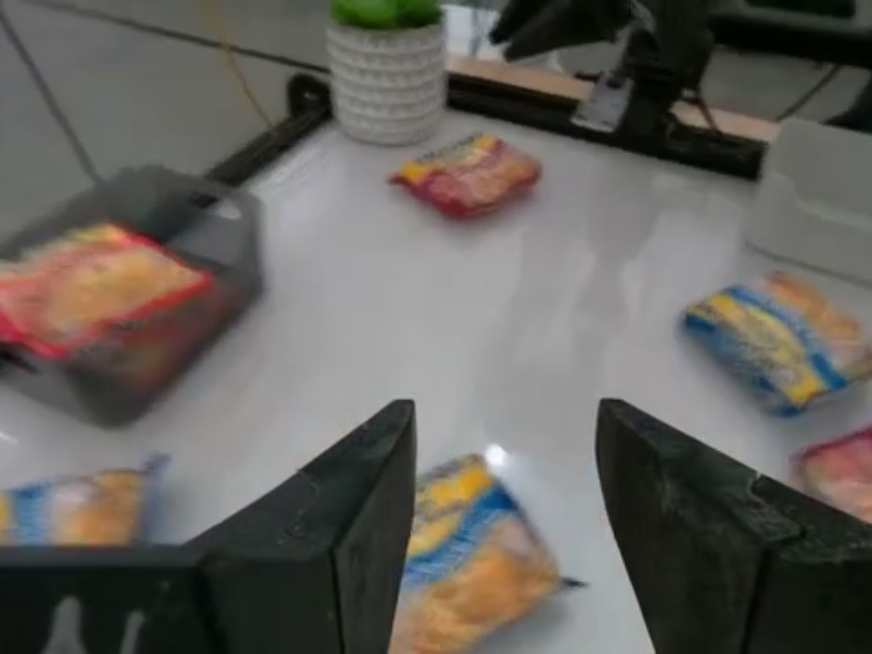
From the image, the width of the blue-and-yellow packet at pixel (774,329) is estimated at one hundred fifteen millimetres.
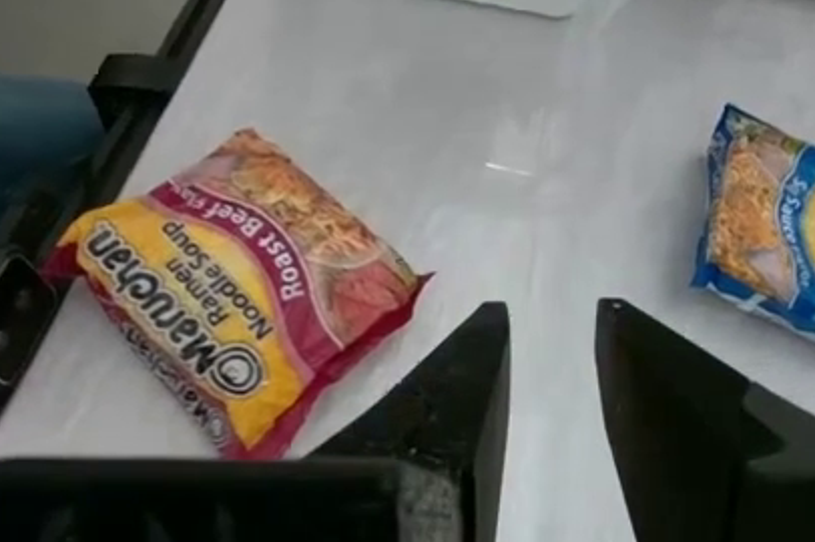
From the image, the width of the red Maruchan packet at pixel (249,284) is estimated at one hundred sixteen millimetres.
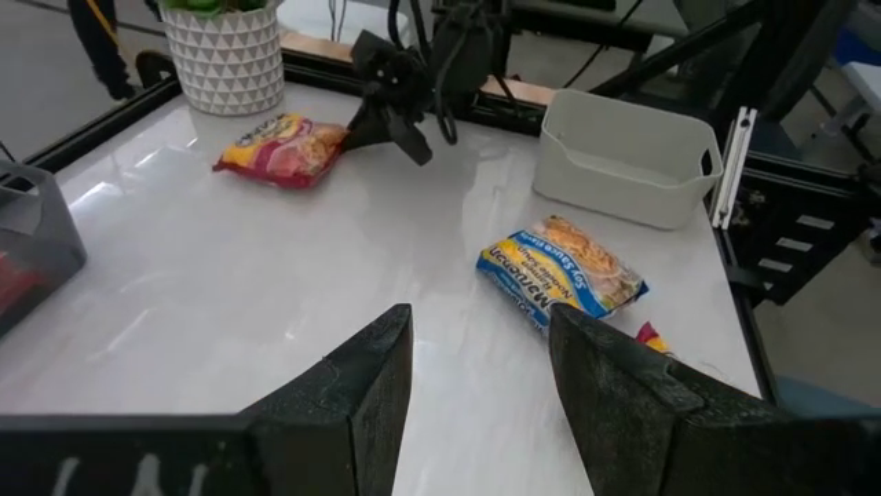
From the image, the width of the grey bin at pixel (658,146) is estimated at one hundred eighty-three millimetres.
